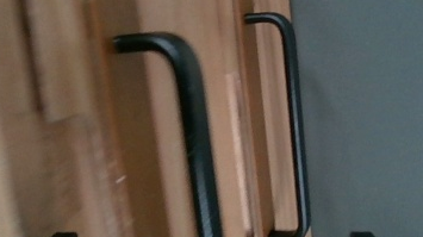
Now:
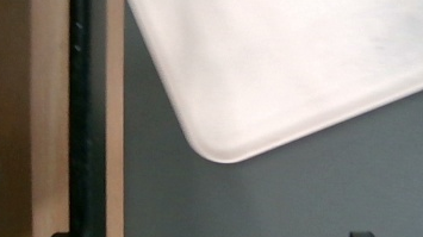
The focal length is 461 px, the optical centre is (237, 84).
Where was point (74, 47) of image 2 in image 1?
moved
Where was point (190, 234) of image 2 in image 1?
out of view
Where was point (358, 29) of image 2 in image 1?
out of view
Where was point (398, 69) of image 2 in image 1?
out of view
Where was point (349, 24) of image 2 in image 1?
out of view
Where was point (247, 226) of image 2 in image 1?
out of view
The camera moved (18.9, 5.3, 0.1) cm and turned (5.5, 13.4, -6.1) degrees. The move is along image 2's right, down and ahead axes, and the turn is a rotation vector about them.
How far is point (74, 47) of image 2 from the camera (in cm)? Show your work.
Match in image 1: it moved, so can't triangulate
Estimated depth: about 13.2 cm
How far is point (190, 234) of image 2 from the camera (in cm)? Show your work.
Match in image 1: out of view, so can't triangulate
Estimated depth: about 41.8 cm
